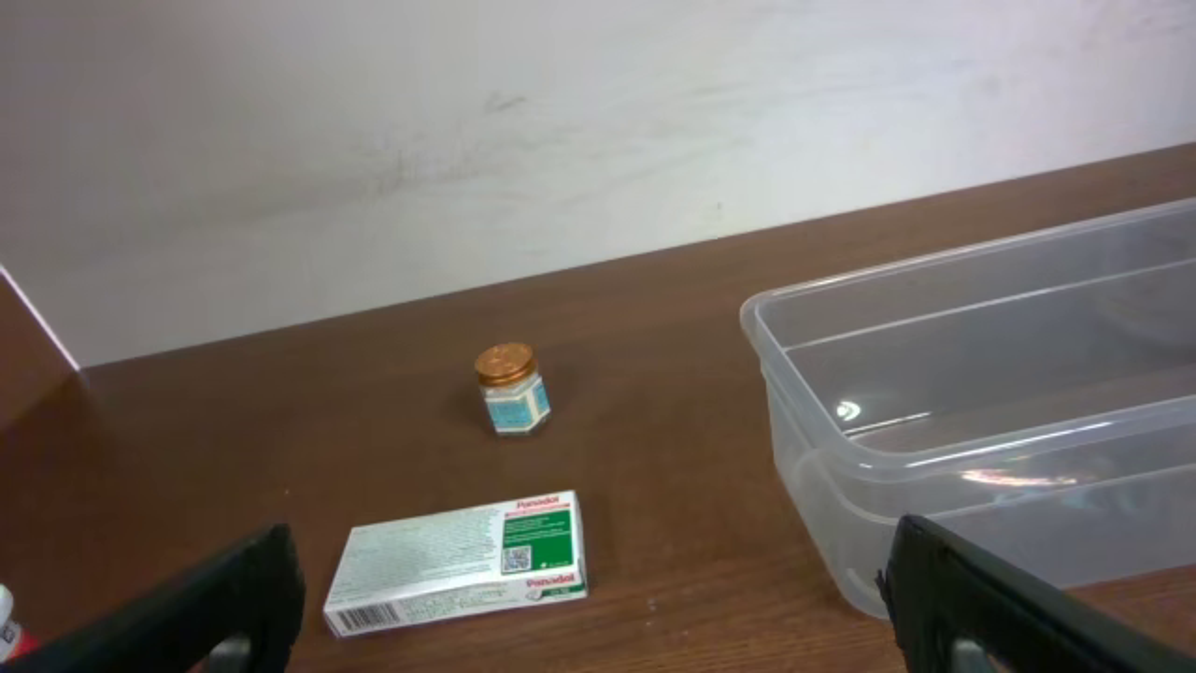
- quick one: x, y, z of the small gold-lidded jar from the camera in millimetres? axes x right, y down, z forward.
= (-58, 23, 387)
